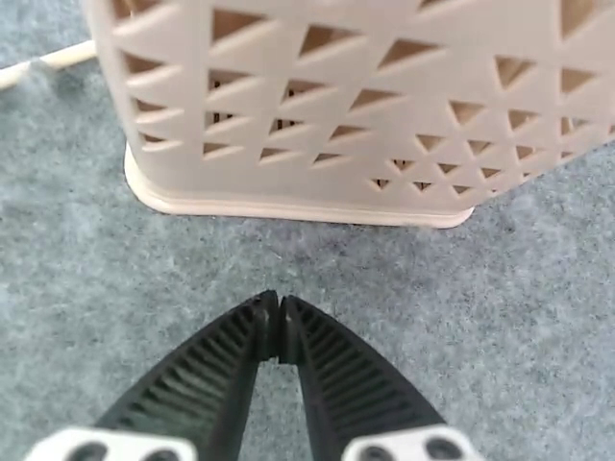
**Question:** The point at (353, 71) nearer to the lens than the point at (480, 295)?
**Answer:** yes

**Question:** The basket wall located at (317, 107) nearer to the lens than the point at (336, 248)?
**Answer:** yes

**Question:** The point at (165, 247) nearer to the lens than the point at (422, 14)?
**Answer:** no

